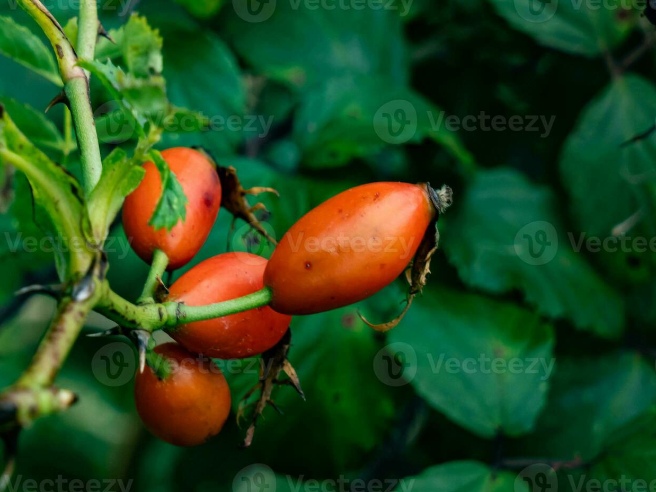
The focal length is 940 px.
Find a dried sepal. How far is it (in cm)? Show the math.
Pixel: (414, 275)
Endpoints: (384, 331), (451, 194)
Span in the image = √((451 − 384)² + (331 − 194)²) = 153 px
Real span ≈ 1.7 cm
Depth = focal length × real span / span in the image = 940 × 1.7 / 153 = 10.4 cm
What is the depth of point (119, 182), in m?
0.095
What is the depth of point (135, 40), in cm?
9.9
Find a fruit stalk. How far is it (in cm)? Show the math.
Pixel: (174, 311)
Endpoints: (96, 309), (268, 302)
Span in the image = √((268 − 96)² + (309 − 302)²) = 172 px
Real span ≈ 1.8 cm
Depth = focal length × real span / span in the image = 940 × 1.8 / 172 = 9.8 cm
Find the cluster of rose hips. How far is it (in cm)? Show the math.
Pixel: (247, 272)
Endpoints: (136, 377), (427, 186)
Span in the image = √((427 − 136)² + (377 − 186)²) = 348 px
Real span ≈ 3.8 cm
Depth = focal length × real span / span in the image = 940 × 3.8 / 348 = 10.3 cm
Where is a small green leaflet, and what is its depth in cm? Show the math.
Pixel: (519, 254)
Endpoints: (463, 196), (620, 331)
Span in the image = √((620 − 463)² + (331 − 196)²) = 207 px
Real span ≈ 3.8 cm
Depth = focal length × real span / span in the image = 940 × 3.8 / 207 = 17.3 cm
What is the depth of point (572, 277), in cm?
17.3
